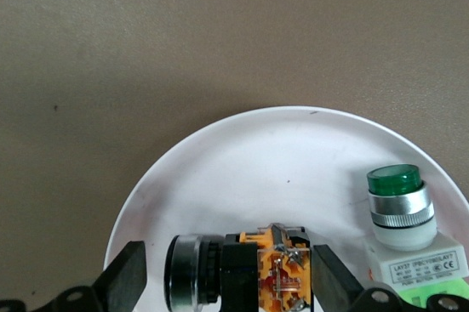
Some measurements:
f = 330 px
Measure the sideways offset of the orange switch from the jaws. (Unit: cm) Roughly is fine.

Right by 1 centimetre

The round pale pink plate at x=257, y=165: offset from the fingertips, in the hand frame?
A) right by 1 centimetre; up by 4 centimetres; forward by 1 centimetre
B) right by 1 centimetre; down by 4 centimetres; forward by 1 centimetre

A

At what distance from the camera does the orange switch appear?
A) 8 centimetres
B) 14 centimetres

B

